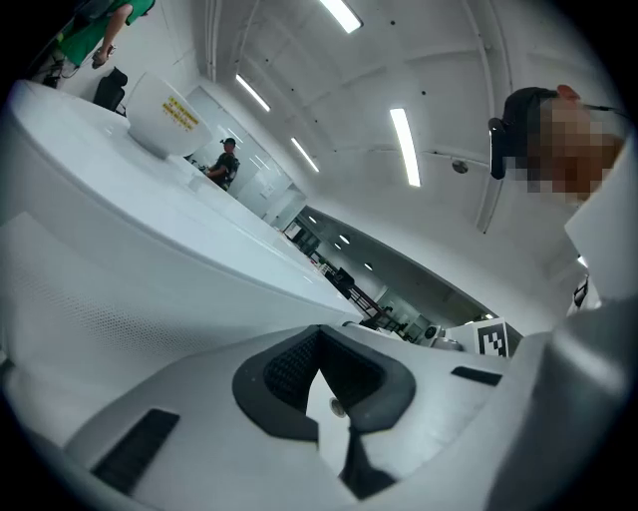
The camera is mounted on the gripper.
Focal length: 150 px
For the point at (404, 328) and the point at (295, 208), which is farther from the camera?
Farther: the point at (295, 208)
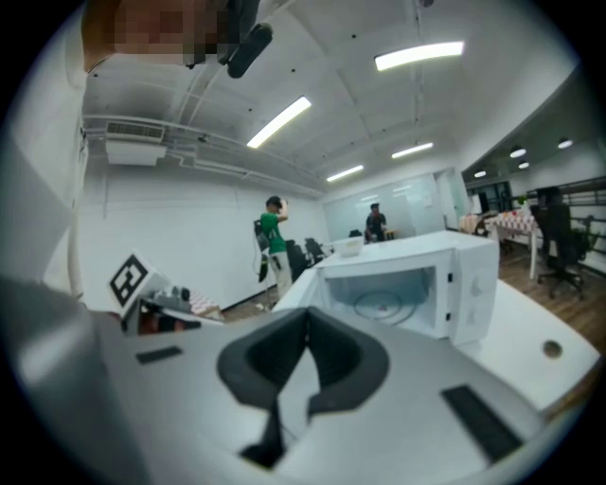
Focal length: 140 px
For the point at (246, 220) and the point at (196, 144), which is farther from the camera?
Farther: the point at (246, 220)
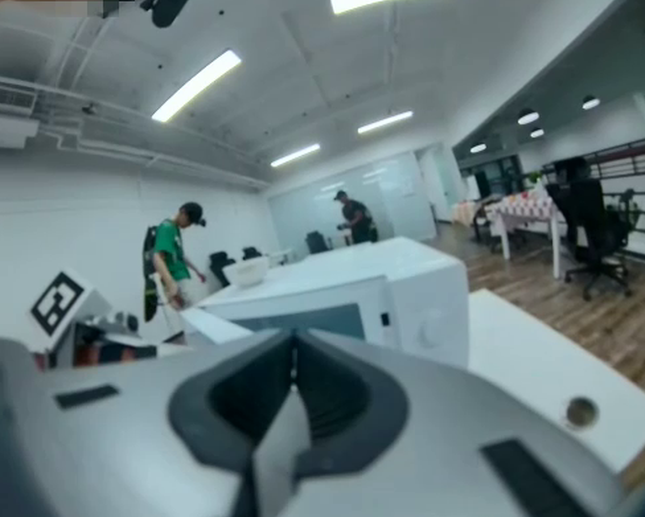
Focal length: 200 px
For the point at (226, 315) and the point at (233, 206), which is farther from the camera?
Farther: the point at (233, 206)
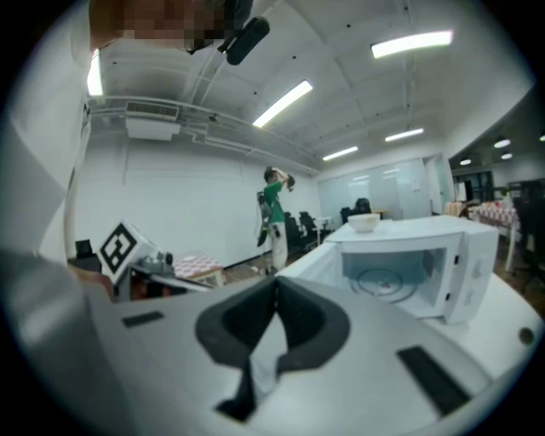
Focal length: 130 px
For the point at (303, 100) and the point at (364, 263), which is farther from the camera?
Farther: the point at (303, 100)
